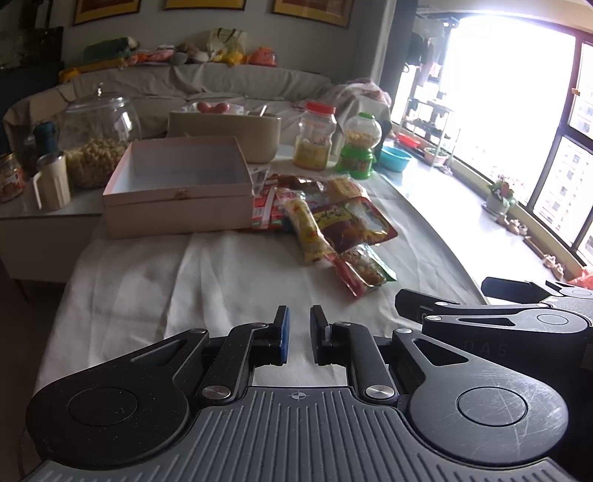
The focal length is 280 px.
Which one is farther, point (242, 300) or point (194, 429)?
point (242, 300)

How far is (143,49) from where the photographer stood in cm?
159.1

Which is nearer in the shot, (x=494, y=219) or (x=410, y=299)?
(x=410, y=299)

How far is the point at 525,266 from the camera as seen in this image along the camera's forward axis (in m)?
1.570

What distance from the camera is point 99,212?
540 mm

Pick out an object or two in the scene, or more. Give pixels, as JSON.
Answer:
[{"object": "mug", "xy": [51, 182]}]

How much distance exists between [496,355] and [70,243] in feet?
2.481

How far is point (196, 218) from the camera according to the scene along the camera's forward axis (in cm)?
32.5

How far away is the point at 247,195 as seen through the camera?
336 mm

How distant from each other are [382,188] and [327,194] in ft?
0.627

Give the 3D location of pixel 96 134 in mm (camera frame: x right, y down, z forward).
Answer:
(-556, -308, 574)

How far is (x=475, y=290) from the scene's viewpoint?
34.7 cm

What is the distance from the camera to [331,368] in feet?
0.743

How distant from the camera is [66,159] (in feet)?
1.698

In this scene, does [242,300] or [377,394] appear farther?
[242,300]

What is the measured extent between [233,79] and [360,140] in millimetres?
1740

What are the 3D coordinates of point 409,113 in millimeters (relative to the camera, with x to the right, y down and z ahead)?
(1638, -1914, 3450)

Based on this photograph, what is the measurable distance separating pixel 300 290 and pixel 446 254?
274mm
